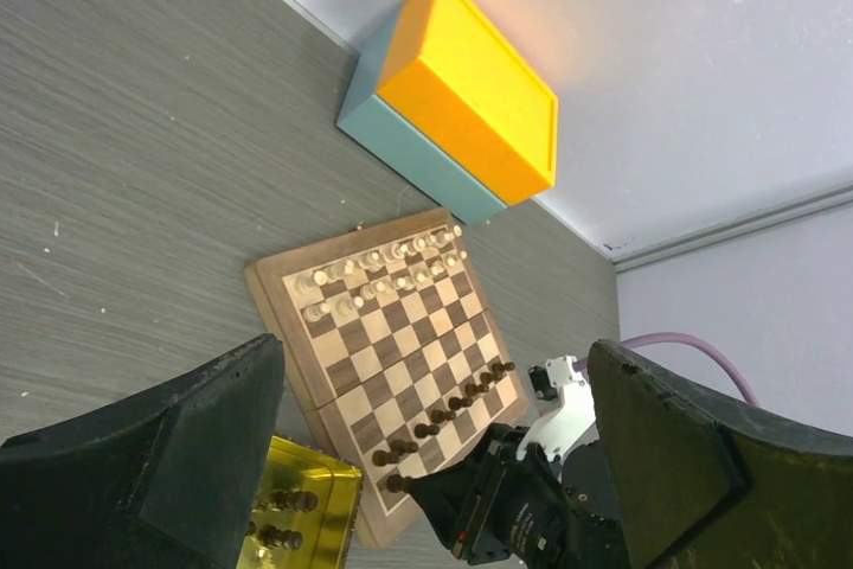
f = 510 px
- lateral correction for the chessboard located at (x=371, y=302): Left.
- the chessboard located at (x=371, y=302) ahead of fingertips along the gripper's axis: 24.6 centimeters.
